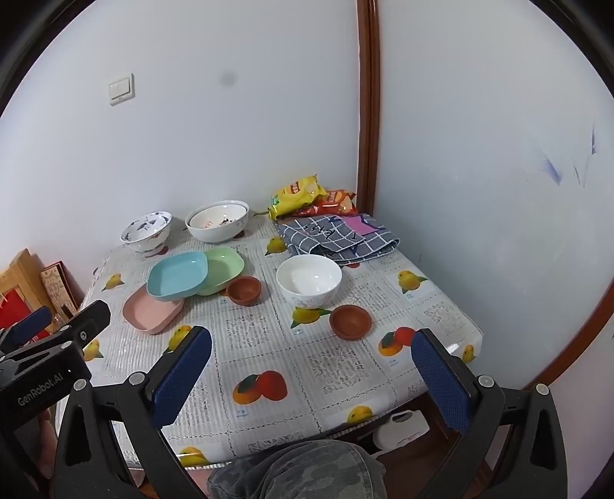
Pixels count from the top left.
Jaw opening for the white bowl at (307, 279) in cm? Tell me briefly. The white bowl at (307, 279) measures 12.0 cm across.
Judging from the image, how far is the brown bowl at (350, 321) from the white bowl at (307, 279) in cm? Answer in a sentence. A string stretched from the brown bowl at (350, 321) to the white bowl at (307, 279) would measure 13.3 cm.
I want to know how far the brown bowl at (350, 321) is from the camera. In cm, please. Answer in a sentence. From where the picture was taken, the brown bowl at (350, 321) is about 40.3 cm away.
